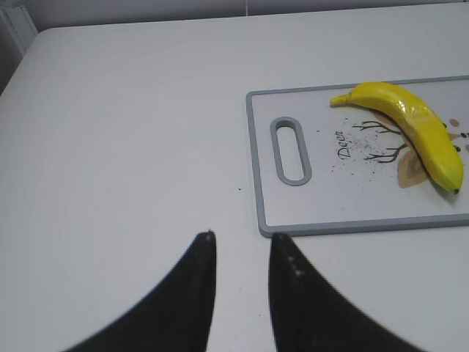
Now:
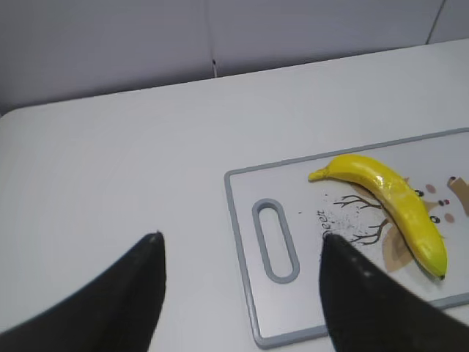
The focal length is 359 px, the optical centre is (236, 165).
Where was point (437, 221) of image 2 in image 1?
[458, 150]
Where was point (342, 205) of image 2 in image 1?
[361, 129]
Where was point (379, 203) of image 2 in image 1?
[399, 129]
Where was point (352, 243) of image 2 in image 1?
[367, 160]
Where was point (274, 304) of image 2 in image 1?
[282, 201]
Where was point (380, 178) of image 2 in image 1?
[403, 103]
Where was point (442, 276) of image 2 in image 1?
[456, 190]
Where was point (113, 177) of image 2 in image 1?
[139, 87]
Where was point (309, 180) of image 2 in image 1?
[331, 105]
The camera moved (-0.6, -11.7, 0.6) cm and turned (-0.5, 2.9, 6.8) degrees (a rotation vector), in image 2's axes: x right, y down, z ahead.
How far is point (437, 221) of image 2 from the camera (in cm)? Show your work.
Same point in image 1: (458, 150)
Lens distortion: small
Without the rotation = (458, 150) rotated by (0.5, -2.9, -6.8) degrees = (430, 123)
Parallax in y = 123 - 221 = -98 px
Pixels from centre = 123 - 165 = -42 px
Depth = (focal length × move down - pixels from centre × move ahead) / parallax = (359 × (-11.7) - (-42) × 0.6) / (-98) = (-4200.3 - (-25.2)) / (-98) = -4175.1 / (-98) = 42.6 cm
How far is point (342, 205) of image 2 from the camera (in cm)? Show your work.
Same point in image 1: (361, 129)
Lens distortion: small
Without the rotation = (361, 129) rotated by (0.5, -2.9, -6.8) degrees = (336, 113)
Parallax in y = 113 - 205 = -92 px
Pixels from centre = 113 - 165 = -52 px
Depth = (focal length × move down - pixels from centre × move ahead) / parallax = (359 × (-11.7) - (-52) × 0.6) / (-92) = (-4200.3 - (-31.2)) / (-92) = -4169.1 / (-92) = 45.3 cm
